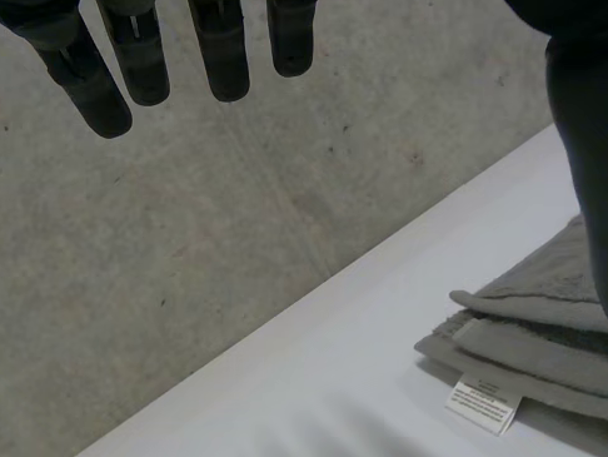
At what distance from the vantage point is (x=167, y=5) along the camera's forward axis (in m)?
0.645

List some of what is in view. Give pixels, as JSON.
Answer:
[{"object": "small white label", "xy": [484, 403]}, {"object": "towel", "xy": [579, 358]}]

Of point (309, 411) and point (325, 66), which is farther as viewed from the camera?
point (325, 66)

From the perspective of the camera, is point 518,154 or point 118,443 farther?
point 518,154

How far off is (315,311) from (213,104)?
0.303m

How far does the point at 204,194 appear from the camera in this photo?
649 millimetres

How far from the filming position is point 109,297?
0.608 meters

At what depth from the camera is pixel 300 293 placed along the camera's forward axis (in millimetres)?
681

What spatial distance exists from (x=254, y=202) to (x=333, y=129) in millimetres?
155

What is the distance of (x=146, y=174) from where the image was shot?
628 mm

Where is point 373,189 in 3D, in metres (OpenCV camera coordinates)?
(0.101, -0.056, 0.721)

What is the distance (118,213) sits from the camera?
2.020ft

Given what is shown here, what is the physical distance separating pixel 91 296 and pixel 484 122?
2.059 feet

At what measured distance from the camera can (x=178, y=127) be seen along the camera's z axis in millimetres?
643

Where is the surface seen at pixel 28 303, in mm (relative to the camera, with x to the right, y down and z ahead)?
(-330, 90, 580)

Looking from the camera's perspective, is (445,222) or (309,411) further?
(445,222)

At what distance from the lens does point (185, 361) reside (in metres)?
0.631

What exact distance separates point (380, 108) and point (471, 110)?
0.508 ft
